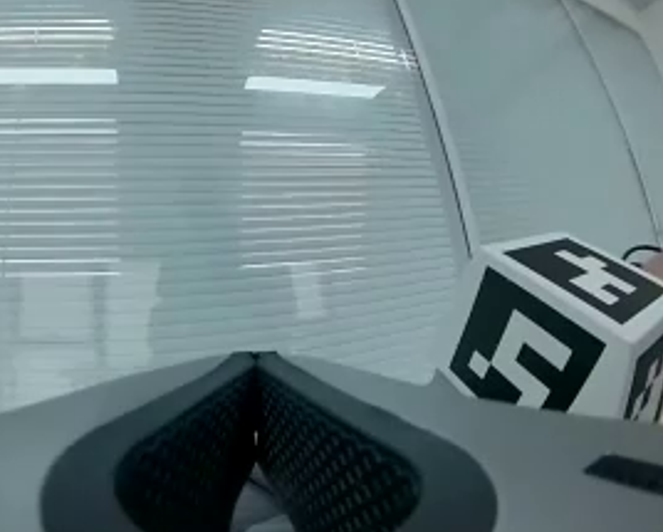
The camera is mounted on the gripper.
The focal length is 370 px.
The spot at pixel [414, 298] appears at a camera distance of 0.764 meters.
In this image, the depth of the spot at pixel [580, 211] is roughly 1.044 meters.
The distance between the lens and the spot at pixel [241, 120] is 0.654 meters.
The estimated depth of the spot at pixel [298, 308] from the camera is 0.664 meters.
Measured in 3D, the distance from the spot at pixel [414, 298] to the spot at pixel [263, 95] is 0.505 meters.
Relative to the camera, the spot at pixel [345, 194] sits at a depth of 0.726 meters.
